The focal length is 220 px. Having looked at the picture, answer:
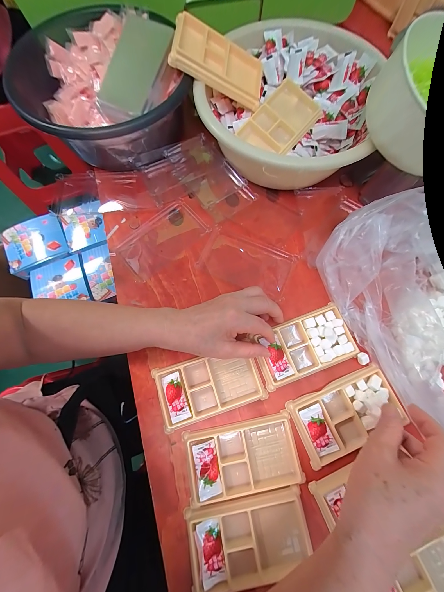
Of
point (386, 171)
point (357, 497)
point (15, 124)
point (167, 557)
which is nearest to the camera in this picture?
point (357, 497)

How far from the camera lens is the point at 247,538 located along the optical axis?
24.9 centimetres

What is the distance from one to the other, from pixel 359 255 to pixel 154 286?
0.286m

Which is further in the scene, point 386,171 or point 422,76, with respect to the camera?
point 386,171

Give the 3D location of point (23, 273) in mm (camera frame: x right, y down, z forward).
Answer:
(-588, -65, 648)

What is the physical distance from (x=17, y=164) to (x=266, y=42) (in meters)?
1.427

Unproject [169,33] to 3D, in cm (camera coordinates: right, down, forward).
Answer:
(-7.4, -37.0, 30.9)

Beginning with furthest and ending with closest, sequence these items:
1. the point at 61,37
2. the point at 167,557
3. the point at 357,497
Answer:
the point at 61,37 > the point at 167,557 > the point at 357,497

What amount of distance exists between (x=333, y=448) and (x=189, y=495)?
184 millimetres

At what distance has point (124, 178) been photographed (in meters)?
0.384

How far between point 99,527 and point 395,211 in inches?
21.73

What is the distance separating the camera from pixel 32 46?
36.5 cm

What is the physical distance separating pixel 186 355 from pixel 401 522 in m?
0.253

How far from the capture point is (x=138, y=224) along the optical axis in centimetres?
35.7

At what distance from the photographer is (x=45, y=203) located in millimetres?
955

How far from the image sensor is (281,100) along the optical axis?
337 mm

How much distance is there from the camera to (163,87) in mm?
323

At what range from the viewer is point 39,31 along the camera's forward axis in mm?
353

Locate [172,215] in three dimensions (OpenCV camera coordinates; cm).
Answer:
(-8.4, -13.6, 36.9)

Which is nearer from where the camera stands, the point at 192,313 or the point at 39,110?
the point at 192,313

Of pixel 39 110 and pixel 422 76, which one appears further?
pixel 39 110

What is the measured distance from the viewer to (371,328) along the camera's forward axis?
10.98 inches

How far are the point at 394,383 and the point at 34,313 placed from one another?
1.497 ft
